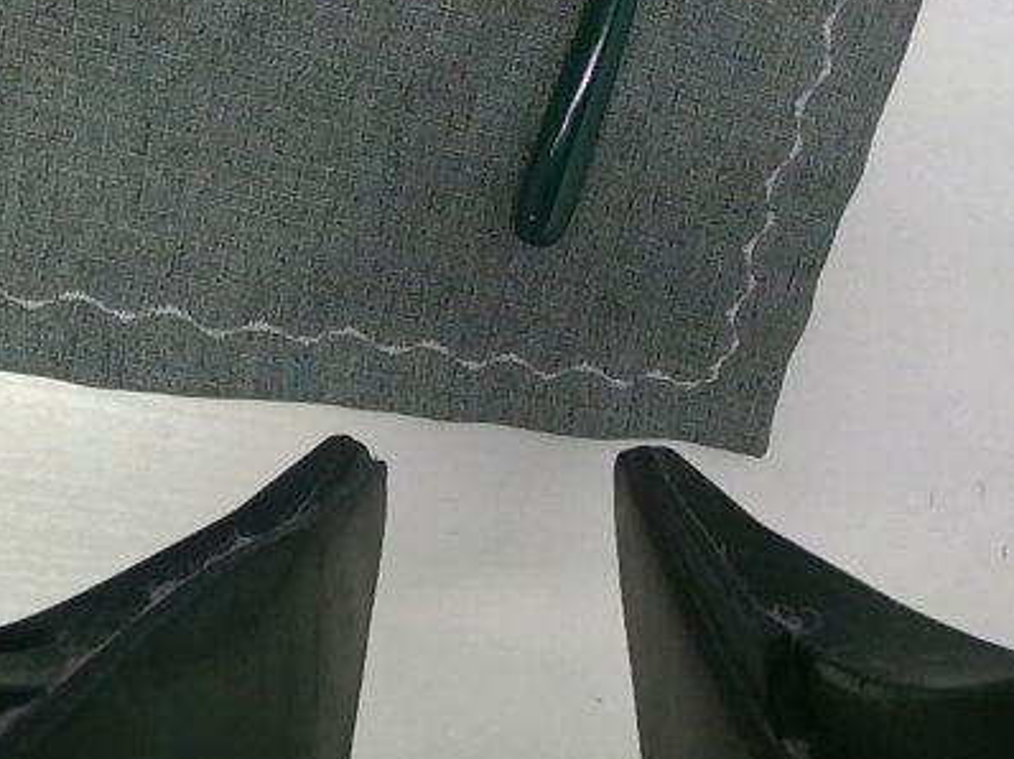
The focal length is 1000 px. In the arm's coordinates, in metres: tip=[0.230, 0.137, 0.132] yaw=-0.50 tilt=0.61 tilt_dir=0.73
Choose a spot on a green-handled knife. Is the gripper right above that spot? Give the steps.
Green-handled knife: pixel (597, 70)
Where the gripper would land: (399, 278)
Offset right in the image ≈ 0.050 m
Offset up in the image ≈ 0.054 m
Image right, in the arm's axes = (cos(yaw), sin(yaw)) = (cos(-0.50), sin(-0.50)) = (0.878, -0.479)
Image up, in the arm's axes = (-sin(yaw), cos(yaw)) = (0.479, 0.878)
Move = offset right × image right + offset up × image up = 0.050 × (0.878, -0.479) + 0.054 × (0.479, 0.878) = (0.070, 0.023) m
Goal = tip + move = (0.230, 0.137) + (0.070, 0.023) = (0.300, 0.160) m
Distance to move = √(0.070² + 0.023²) = 0.074 m
Lined up (within 0.02 m)? 0.074 ≥ 0.02, so no
